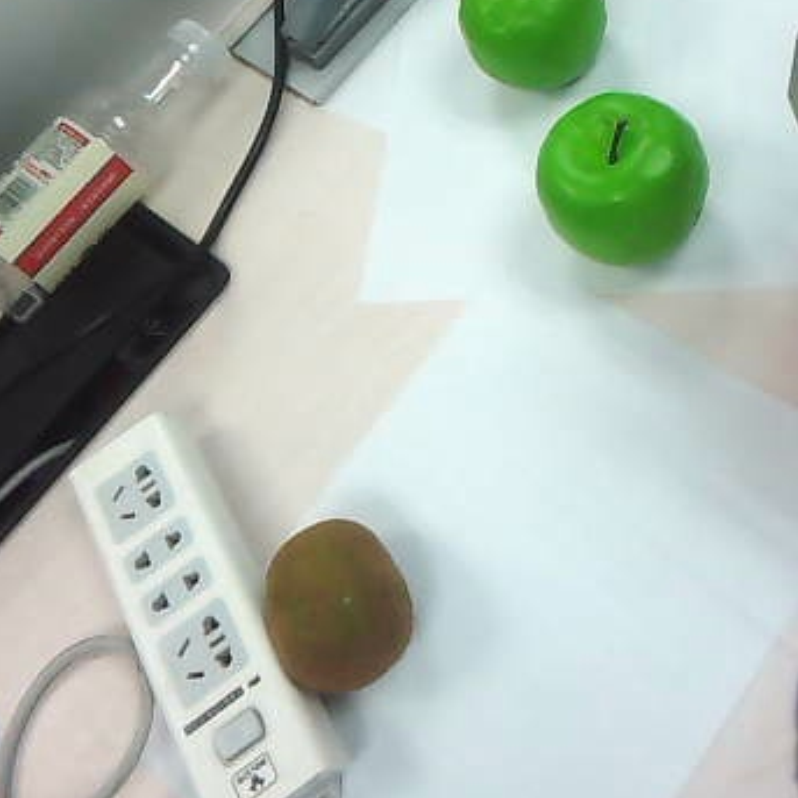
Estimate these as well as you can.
how far forward along the gripper's axis is the power strip located at x=261, y=750 relative to the finger tips
~21.9 cm
Where along the depth axis is the kiwi located at x=338, y=610, counting from the camera?
~43.5 cm
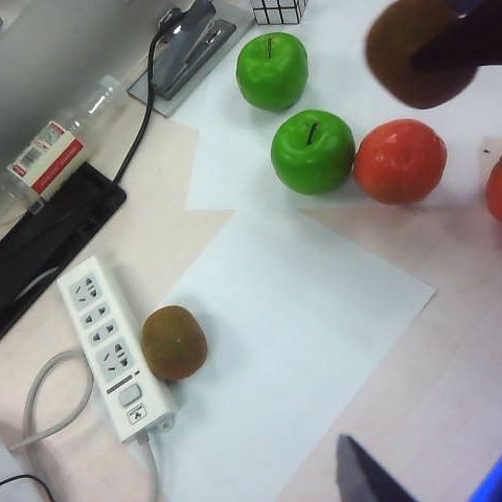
how far forward along the gripper's axis is the brown kiwi located at x=410, y=23 relative to the finger tips
~24.8 cm
Where along the depth axis is the power strip located at x=140, y=403, counting from the camera?
~44.3 cm
